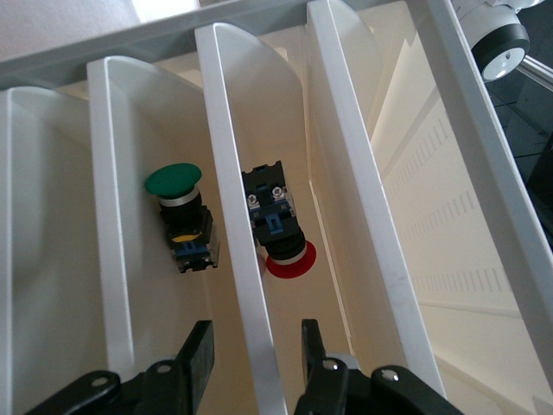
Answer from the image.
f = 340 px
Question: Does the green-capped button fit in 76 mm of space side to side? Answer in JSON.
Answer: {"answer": true}

